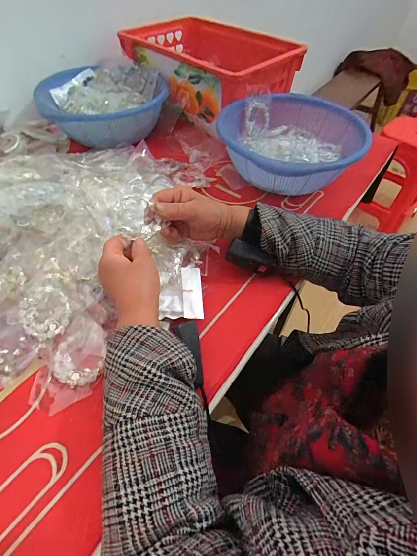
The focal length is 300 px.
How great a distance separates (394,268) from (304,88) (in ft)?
4.959

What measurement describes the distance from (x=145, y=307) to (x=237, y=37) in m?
0.672

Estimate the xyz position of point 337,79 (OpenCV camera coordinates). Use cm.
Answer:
(65.3, -100.5, 150.1)

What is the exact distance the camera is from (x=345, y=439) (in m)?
0.200

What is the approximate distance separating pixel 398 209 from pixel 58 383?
1.529 meters

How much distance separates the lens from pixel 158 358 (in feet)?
0.880

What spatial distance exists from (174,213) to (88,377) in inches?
8.61

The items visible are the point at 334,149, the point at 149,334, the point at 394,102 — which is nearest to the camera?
the point at 149,334

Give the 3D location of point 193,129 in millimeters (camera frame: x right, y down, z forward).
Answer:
(-33, -327, 652)

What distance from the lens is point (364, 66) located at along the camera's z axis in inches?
58.40

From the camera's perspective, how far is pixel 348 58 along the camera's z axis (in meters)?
1.467

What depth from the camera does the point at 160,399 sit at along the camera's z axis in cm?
26.0

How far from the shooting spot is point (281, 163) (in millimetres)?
438

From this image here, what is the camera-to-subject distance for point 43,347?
0.348 meters

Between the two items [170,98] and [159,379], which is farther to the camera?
[170,98]

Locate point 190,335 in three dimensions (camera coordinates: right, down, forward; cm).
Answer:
(-1.9, 6.3, 32.1)

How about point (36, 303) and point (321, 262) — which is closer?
point (36, 303)

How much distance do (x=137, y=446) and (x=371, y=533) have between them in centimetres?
16.5

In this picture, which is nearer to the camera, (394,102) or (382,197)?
(382,197)

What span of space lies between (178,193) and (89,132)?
11.57 inches

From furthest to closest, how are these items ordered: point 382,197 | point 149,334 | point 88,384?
point 382,197 > point 88,384 > point 149,334

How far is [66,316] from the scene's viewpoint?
350 mm

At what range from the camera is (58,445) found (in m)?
0.295
